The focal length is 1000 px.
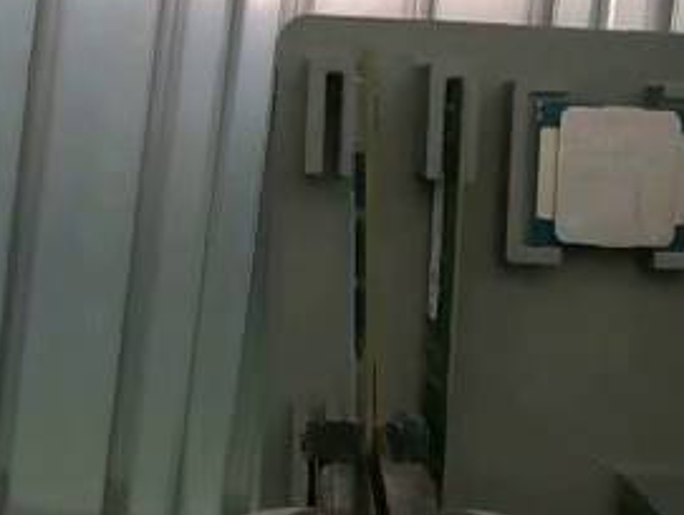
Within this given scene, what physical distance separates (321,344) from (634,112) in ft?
0.401

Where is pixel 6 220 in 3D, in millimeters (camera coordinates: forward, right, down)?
(319, -109, -12)

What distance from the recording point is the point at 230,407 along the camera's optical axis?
0.332 meters

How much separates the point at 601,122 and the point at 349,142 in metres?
0.079

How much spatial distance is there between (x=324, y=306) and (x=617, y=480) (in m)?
0.111

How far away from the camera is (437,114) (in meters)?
0.295

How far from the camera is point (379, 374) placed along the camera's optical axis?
0.326 m

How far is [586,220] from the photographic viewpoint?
1.025ft

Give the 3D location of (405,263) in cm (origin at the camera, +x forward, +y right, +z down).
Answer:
(32.2, 2.0, 0.2)

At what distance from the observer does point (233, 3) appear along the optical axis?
1.041 ft

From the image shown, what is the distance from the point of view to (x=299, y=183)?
317 mm

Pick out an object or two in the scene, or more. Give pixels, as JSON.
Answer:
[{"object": "ram", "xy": [374, 281]}]

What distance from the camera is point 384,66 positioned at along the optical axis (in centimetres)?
31.5

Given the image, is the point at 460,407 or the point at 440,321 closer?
the point at 440,321

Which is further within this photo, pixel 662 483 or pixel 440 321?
pixel 662 483

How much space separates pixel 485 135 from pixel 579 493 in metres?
0.121

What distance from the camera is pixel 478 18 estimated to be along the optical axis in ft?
1.054

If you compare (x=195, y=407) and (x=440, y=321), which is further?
(x=195, y=407)
